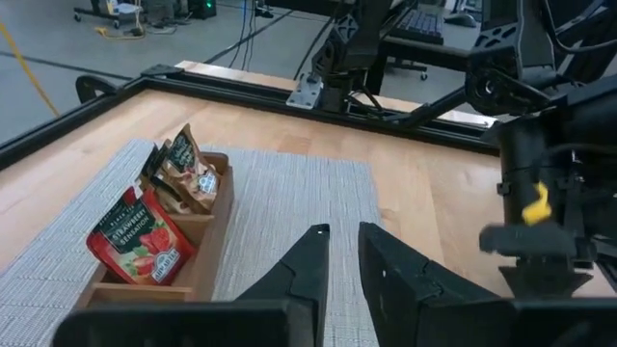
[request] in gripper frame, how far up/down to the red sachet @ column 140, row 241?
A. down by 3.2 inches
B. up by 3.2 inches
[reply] A
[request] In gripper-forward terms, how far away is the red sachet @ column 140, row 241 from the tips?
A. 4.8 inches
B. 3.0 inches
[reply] A
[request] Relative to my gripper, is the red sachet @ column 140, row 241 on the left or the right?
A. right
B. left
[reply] B
